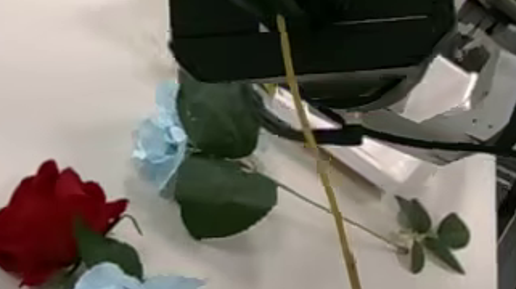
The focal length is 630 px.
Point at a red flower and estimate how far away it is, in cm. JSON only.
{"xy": [44, 222], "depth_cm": 41.0}
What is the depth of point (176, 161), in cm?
55.1
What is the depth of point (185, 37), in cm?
26.4
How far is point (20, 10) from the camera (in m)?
0.679
